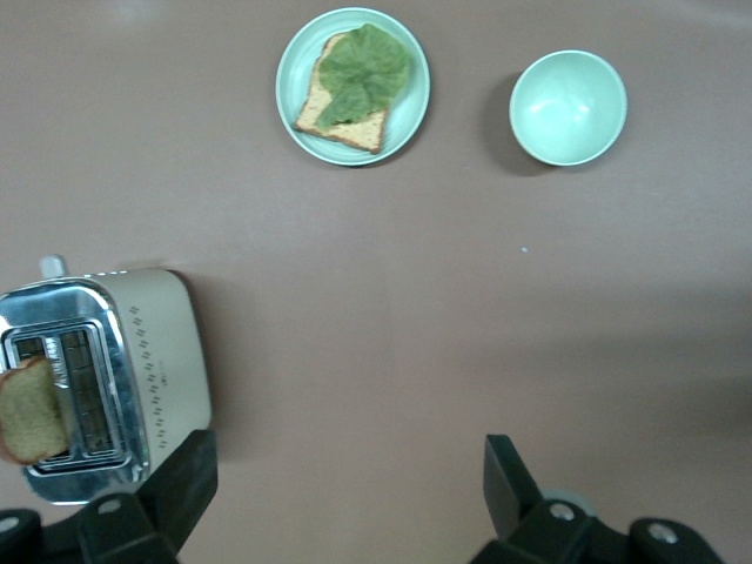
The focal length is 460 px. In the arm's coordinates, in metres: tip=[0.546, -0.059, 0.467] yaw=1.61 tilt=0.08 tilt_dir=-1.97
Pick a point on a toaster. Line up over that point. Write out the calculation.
Toaster: at (115, 334)
Going straight down, the gripper lands at: (398, 313)
Error right in the image: about -0.296 m
Error up in the image: about 0.001 m
Image right, in the arm's axes = (cos(yaw), sin(yaw)) = (cos(1.61), sin(1.61)) = (-0.039, 0.999)
Image up, in the arm's axes = (-sin(yaw), cos(yaw)) = (-0.999, -0.039)
Move = error right * image right + error up * image up = -0.296 * (-0.039, 0.999) + 0.001 * (-0.999, -0.039) = (0.011, -0.296) m
Target = tip + move = (0.546, -0.059) + (0.011, -0.296) = (0.557, -0.355) m
Distance to move = sqrt(0.011^2 + (-0.296)^2) = 0.296 m
Lined up to begin with (within 0.02 m)? 0.296 >= 0.02, so no
